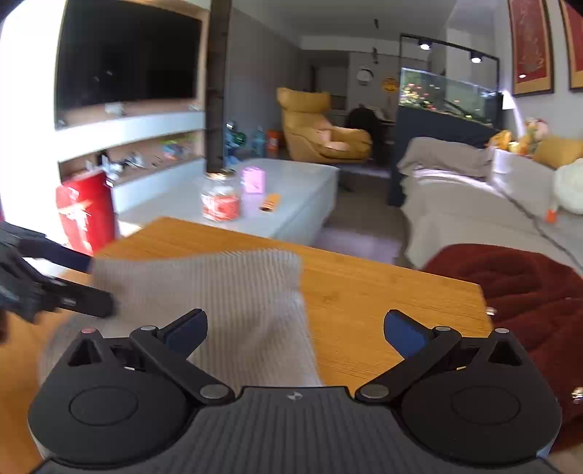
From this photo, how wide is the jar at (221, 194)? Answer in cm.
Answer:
11.4 centimetres
